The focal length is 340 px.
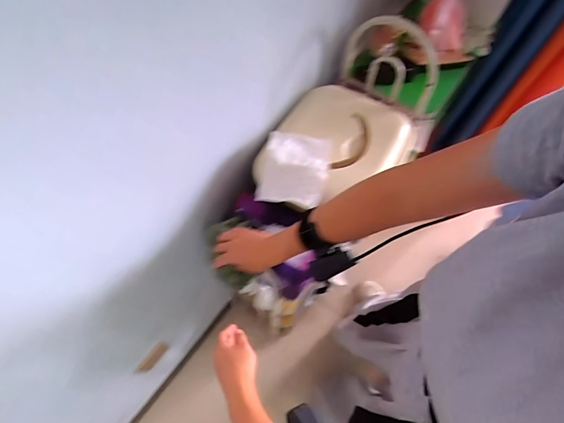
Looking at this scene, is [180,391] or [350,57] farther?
[180,391]

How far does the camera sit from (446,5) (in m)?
0.76

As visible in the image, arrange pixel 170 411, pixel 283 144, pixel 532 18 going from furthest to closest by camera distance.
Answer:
pixel 170 411, pixel 532 18, pixel 283 144

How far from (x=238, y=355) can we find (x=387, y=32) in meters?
0.69

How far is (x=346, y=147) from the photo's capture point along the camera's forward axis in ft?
2.39

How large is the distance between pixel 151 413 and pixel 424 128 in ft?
4.29

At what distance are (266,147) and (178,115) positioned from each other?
366 mm

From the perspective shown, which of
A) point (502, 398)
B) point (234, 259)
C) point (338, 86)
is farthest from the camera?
point (338, 86)

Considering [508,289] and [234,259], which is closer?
[508,289]

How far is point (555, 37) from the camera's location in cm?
87.2

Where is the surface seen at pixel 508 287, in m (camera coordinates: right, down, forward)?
(0.147, 0.049, 0.221)

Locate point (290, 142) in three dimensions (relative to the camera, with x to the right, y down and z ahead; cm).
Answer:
(1.7, -14.1, 70.2)

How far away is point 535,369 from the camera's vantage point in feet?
0.65

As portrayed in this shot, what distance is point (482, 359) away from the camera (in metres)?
0.23

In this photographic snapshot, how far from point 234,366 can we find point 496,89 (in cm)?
110.2

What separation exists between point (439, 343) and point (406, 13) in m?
0.91

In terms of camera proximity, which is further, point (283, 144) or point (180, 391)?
point (180, 391)

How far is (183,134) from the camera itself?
1008 mm

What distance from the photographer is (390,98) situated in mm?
795

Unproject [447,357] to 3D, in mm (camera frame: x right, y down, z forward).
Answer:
(133, 117, 273)

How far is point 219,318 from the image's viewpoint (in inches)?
47.65

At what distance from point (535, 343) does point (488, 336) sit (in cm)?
3.1

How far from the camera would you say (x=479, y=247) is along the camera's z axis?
0.859 ft
